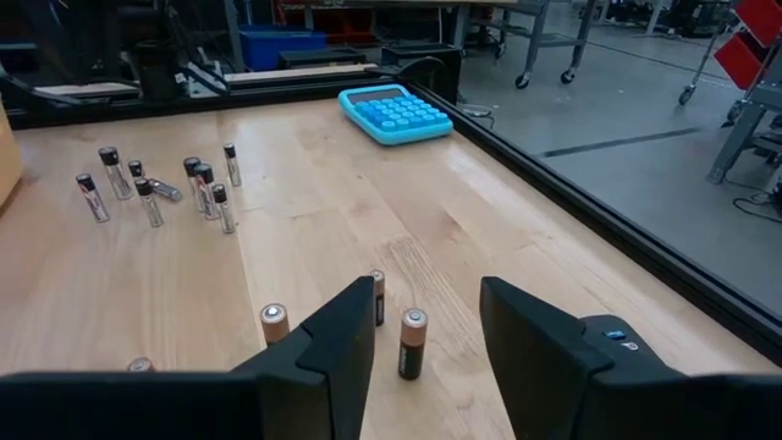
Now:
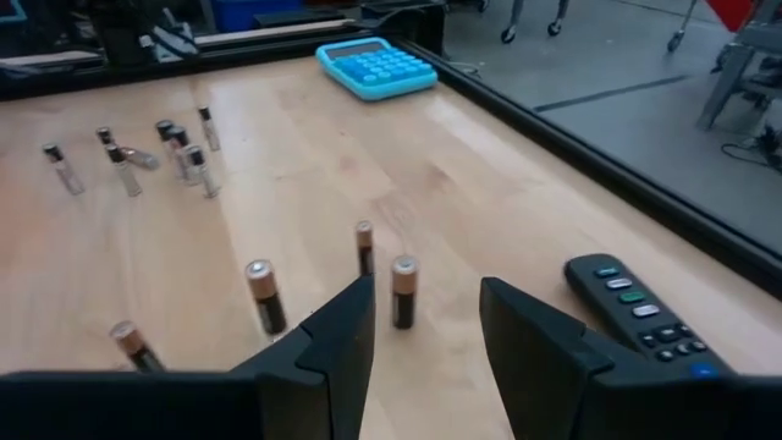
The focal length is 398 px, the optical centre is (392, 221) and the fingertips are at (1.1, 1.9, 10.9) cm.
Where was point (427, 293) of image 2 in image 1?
[434, 346]
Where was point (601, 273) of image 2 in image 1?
[609, 335]
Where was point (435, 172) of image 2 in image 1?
[448, 221]
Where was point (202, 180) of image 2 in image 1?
[222, 215]
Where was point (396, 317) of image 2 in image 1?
[403, 367]
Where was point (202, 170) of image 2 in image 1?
[223, 207]
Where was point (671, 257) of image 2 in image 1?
[678, 321]
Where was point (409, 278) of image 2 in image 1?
[418, 331]
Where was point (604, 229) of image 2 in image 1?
[611, 287]
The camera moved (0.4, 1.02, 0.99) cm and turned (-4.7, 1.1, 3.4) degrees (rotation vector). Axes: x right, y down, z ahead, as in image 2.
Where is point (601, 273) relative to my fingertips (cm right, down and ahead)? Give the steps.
In image 1: (609, 335)
Lens distortion: small
Corrected for the turn = (609, 335) rotated by (4.7, -1.1, -3.4) degrees = (601, 287)
Parallax in y = 287 - 273 = 14 px
Pixels from centre = 287 - 221 = 66 px
Depth = (focal length * move down - pixels from centre * move ahead) / parallax = (398 * 1.02 - 66 * 0.99) / 14 = (405.96 - 65.34) / 14 = 340.62 / 14 = 24.3 cm
Right of the camera ≈ 12.9 cm
Down from the camera ≈ 3.2 cm
Offset = (right, down, depth) - fingertips = (12.9, 3.2, 24.3) - (1.1, 1.9, 10.9) = (11.8, 1.3, 13.4) cm
Between the fingers? no
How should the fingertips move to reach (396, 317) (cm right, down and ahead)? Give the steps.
In image 1: (403, 367)
Lens distortion: small
Corrected for the turn = (403, 367) rotated by (4.7, -1.1, -3.4) degrees = (403, 330)
Parallax in y = 330 - 317 = 13 px
Pixels from centre = 330 - 221 = 109 px
Depth = (focal length * move down - pixels from centre * move ahead) / parallax = (398 * 1.02 - 109 * 0.99) / 13 = (405.96 - 107.91) / 13 = 298.05 / 13 = 22.9 cm
Right of the camera = (x - centre x) * depth / focal length = (396 - 392) * 22.9 / 398 = 0.2 cm
Down from the camera = (y - centre y) * depth / focal length = (317 - 221) * 22.9 / 398 = 5.5 cm
Offset = (right, down, depth) - fingertips = (0.2, 5.5, 22.9) - (1.1, 1.9, 10.9) = (-0.9, 3.6, 12.0) cm
Between the fingers? no
